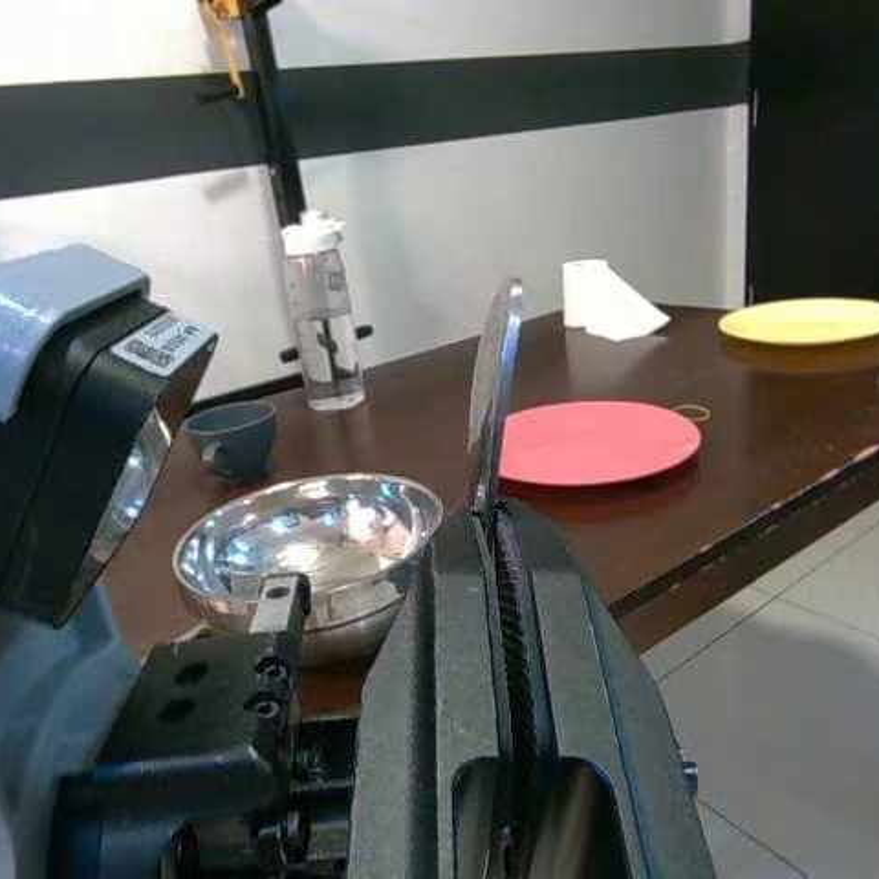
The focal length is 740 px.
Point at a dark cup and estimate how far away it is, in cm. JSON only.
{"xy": [231, 440], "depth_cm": 69.0}
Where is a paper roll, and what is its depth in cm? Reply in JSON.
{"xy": [603, 297], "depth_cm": 102.9}
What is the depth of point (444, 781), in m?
0.064
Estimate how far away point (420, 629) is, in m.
0.082
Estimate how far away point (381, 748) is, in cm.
7.1
